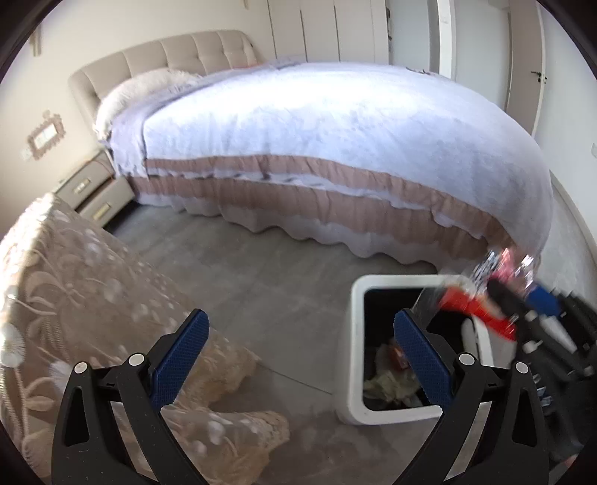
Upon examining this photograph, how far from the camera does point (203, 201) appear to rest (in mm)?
835

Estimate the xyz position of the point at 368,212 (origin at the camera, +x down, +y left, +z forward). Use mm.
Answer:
(-93, -169, 547)

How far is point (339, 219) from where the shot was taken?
0.612 meters

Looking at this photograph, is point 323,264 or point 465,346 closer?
point 465,346

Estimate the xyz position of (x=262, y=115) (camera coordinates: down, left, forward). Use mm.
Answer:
(-318, 87, 470)

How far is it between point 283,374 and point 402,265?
0.460 meters

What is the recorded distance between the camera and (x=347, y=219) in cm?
59.5

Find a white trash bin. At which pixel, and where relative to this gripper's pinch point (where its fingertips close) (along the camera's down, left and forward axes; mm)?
[355, 335], offset (69, -67, 131)

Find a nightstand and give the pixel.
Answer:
[93,186]

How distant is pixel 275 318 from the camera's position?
0.597m

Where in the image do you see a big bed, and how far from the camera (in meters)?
(336, 141), 0.441 meters

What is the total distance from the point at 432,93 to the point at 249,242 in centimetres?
73.0

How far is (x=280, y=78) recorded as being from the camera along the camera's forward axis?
60.2cm

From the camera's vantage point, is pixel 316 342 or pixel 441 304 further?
pixel 316 342

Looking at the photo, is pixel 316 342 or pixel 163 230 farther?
pixel 163 230

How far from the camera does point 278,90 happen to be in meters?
0.448

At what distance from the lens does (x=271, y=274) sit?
695 millimetres

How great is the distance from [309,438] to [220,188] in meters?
0.770

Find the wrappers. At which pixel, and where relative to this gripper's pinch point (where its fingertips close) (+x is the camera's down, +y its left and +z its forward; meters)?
(470, 302), offset (0.003, -0.122, -0.002)

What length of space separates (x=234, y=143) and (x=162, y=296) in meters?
0.461

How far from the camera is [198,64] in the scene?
129.3cm

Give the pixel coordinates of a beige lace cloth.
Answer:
(74,299)
